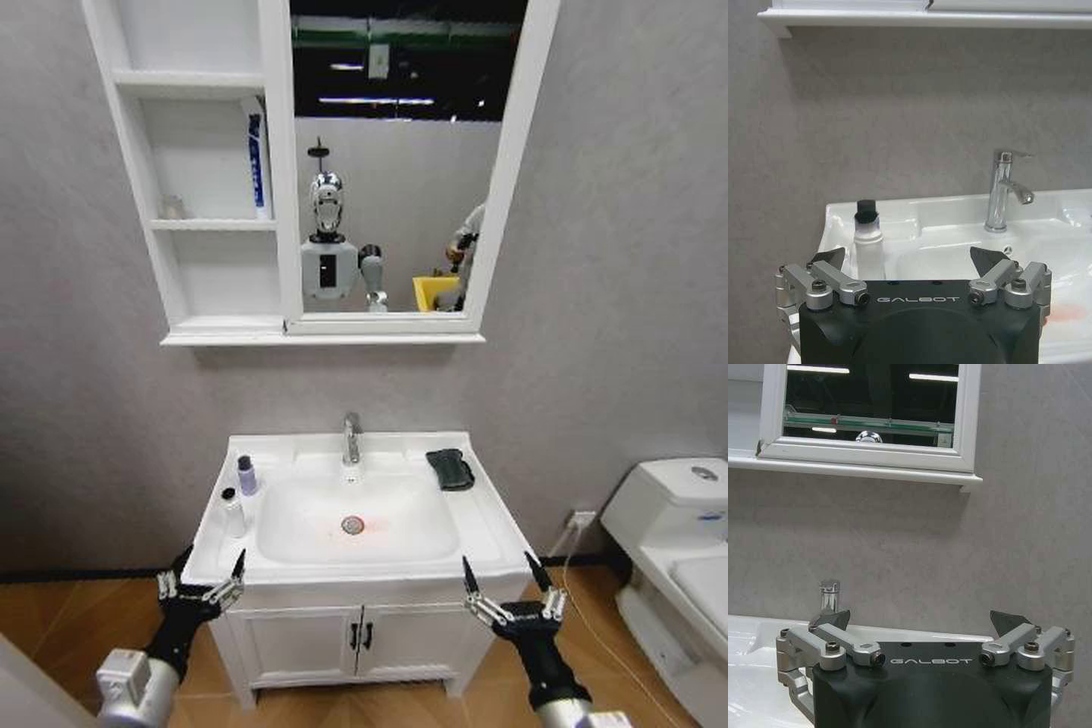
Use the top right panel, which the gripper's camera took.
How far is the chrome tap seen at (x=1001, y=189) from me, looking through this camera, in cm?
68.0 cm.
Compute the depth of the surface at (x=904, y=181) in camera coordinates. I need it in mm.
727 mm.
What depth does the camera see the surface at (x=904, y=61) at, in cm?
66.5 cm.
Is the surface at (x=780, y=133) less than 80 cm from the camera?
Yes.
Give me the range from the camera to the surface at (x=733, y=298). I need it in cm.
72.5 cm.
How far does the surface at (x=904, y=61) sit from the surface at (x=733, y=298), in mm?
709 mm.
